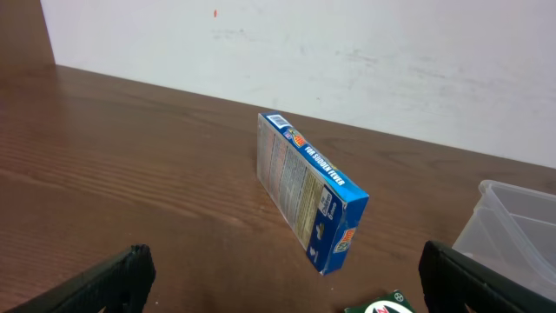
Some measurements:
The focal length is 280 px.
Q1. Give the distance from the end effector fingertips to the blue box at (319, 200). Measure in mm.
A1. 170 mm

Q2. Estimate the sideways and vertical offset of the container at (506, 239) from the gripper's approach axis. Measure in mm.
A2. 202 mm to the right; 103 mm down

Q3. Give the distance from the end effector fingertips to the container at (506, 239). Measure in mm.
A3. 257 mm

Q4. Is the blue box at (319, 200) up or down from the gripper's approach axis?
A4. down

